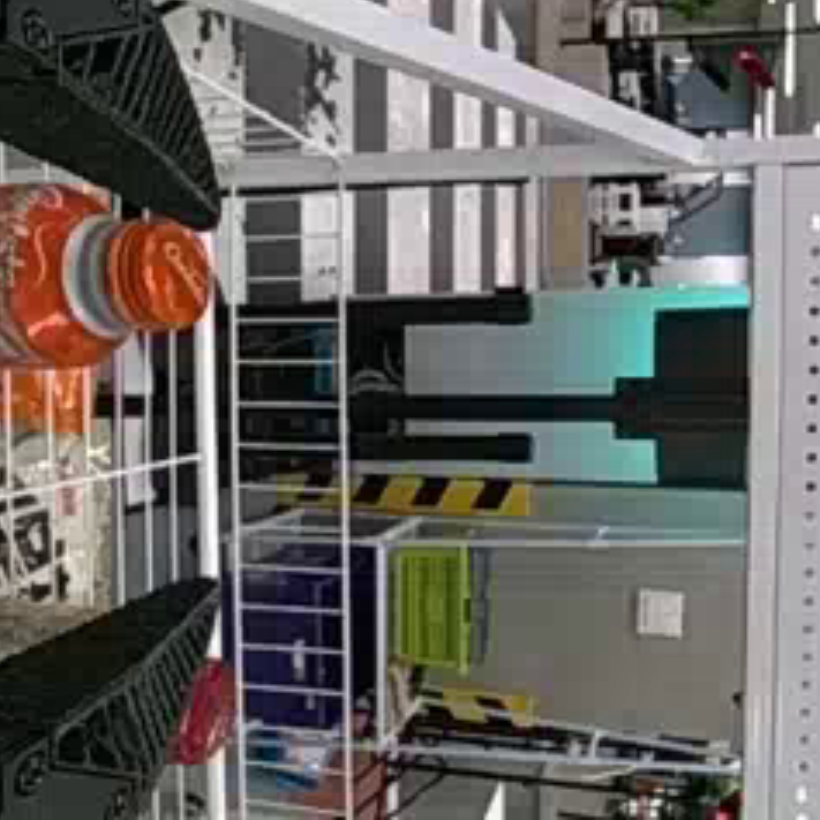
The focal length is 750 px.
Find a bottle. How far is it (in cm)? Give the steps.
Position in the image: (29, 278)
Opposite edges: (50, 185), (50, 365)
Span in the image = 365 - 185 = 180 px
Actual span ≈ 6.1 cm
Depth = focal length · actual span / span in the image = 750 · 6.1 / 180 = 25.4 cm
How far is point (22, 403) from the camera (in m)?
0.467
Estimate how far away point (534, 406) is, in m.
1.376
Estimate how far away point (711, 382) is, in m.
1.318
